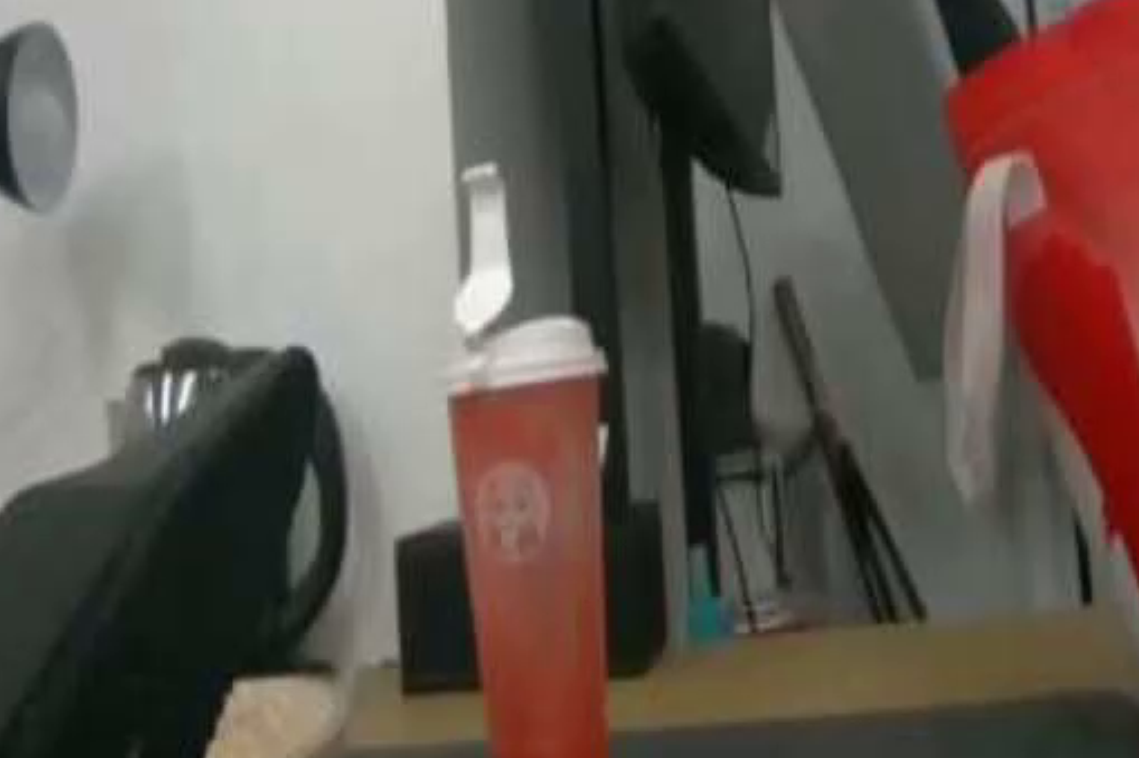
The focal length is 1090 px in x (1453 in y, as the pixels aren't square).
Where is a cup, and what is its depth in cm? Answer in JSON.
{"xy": [524, 399], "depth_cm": 53.5}
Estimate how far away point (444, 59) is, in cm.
103.6
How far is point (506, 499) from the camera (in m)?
0.538
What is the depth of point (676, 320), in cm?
162.0
